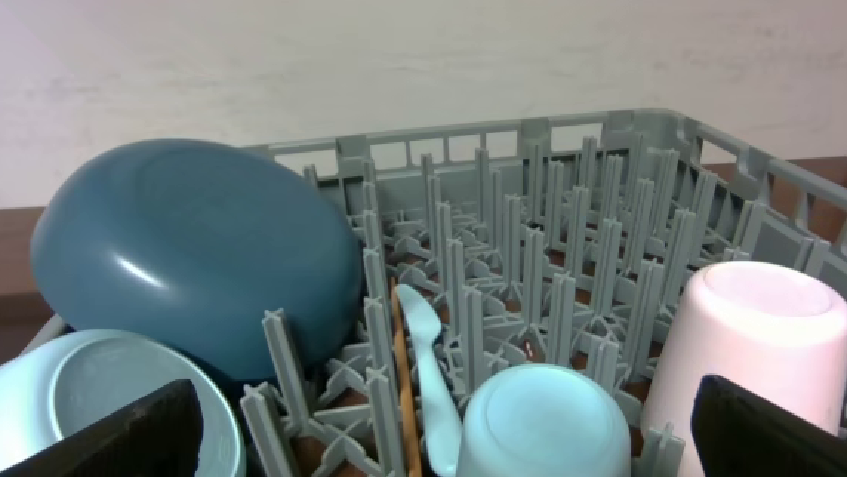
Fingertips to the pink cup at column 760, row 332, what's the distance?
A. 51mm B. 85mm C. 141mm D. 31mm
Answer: C
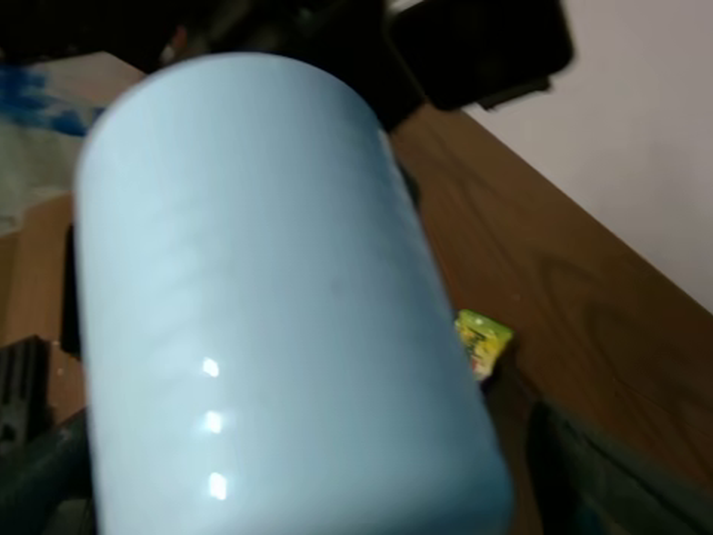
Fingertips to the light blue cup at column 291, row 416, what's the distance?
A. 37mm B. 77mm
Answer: A
